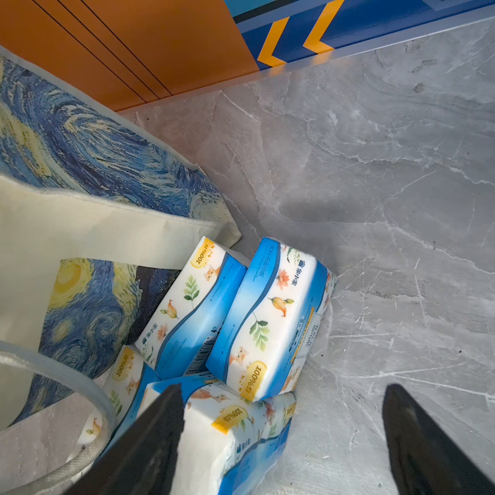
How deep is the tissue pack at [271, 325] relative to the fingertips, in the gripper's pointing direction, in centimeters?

13.1

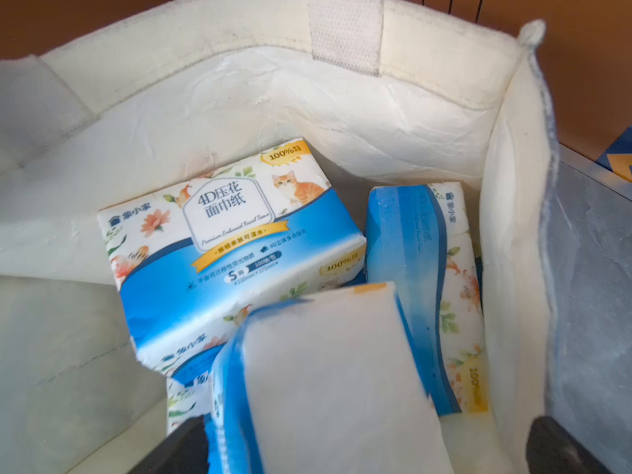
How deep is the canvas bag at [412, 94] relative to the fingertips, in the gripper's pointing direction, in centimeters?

13.3

